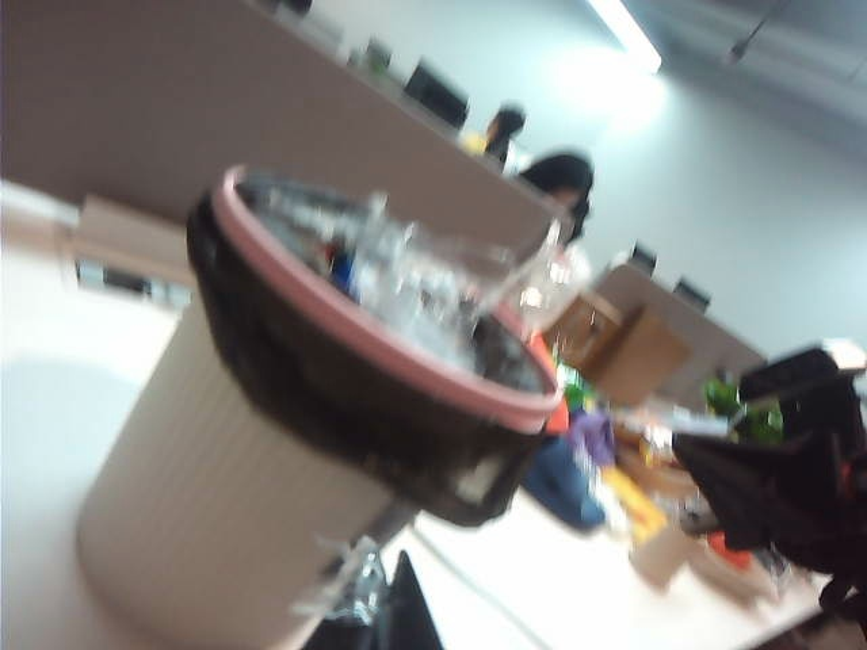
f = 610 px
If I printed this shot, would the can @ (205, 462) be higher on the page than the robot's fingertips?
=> yes
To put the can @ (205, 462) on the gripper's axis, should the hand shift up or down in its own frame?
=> down
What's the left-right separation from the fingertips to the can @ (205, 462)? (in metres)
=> left 0.124 metres
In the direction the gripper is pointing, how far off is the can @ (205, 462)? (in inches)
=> 7.6 inches
